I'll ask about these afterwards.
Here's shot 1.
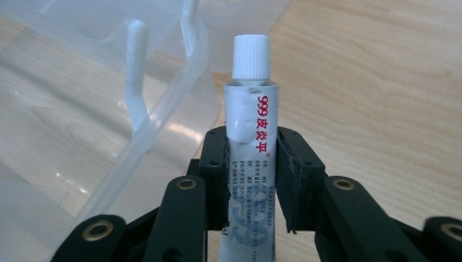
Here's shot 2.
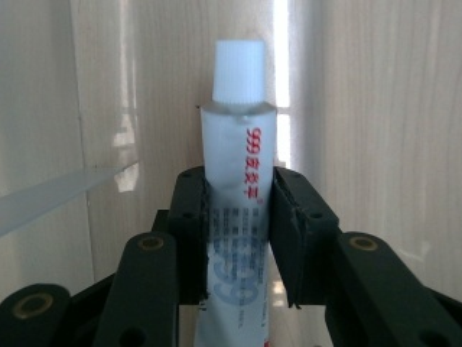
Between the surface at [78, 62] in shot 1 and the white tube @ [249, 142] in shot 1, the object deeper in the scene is the surface at [78, 62] in shot 1.
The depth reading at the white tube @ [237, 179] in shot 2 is 3.4 inches.
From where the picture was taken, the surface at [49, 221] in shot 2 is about 4.9 inches away.
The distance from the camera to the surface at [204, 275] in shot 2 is 3.2 inches.
